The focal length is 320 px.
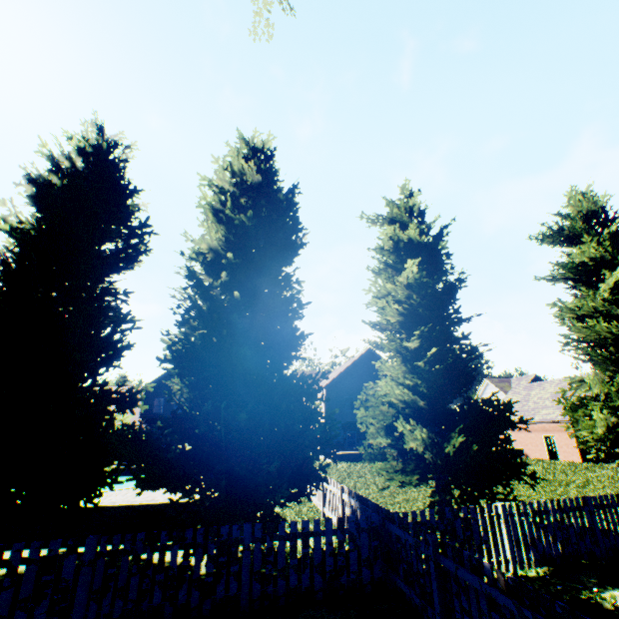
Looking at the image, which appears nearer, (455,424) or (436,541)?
(436,541)

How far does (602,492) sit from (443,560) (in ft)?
51.8

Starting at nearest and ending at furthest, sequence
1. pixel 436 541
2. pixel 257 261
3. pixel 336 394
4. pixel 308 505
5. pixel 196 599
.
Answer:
pixel 436 541 < pixel 196 599 < pixel 257 261 < pixel 308 505 < pixel 336 394

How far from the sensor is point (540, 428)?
3077 centimetres

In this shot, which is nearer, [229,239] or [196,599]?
[196,599]

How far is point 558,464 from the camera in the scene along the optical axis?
24618 millimetres

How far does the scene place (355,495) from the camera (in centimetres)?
812

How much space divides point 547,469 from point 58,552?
2808cm

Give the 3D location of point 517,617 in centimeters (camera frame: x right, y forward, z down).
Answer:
(214, 325, 316)

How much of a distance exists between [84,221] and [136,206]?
110 inches

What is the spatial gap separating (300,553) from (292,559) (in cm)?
276

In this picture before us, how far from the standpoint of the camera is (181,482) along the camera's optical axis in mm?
7366

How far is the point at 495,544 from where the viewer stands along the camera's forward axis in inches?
264

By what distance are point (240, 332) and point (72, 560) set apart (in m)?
4.96

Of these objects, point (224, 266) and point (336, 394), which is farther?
point (336, 394)

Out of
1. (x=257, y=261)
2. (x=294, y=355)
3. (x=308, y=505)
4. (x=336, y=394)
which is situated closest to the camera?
(x=294, y=355)

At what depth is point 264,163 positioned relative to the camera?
37.1ft

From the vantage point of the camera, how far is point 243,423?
6.79 meters

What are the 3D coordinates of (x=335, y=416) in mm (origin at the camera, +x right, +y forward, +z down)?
(2704, 32672, 11007)

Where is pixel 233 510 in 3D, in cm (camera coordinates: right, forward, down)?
(-152, 633, 400)

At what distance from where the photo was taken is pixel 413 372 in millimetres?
10648

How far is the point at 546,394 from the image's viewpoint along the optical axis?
110ft

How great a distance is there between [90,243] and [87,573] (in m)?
7.10
